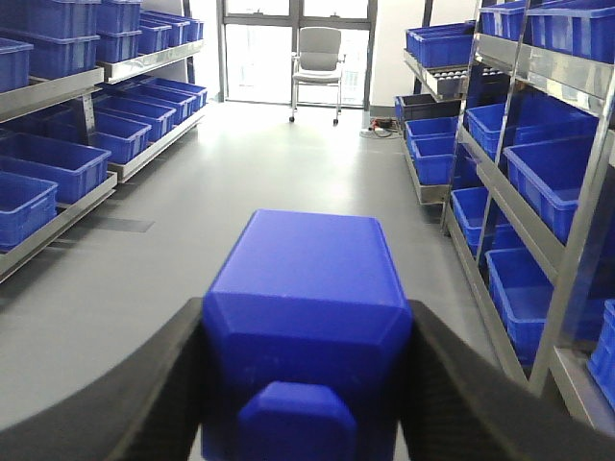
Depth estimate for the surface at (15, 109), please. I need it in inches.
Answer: 67.9 inches
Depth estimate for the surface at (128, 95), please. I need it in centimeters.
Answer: 353.9 centimeters
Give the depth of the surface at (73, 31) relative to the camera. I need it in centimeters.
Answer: 203.1 centimeters
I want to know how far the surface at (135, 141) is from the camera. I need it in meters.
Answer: 2.708 meters
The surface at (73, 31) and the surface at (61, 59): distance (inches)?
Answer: 5.6 inches
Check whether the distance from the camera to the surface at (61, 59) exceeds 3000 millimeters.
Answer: no
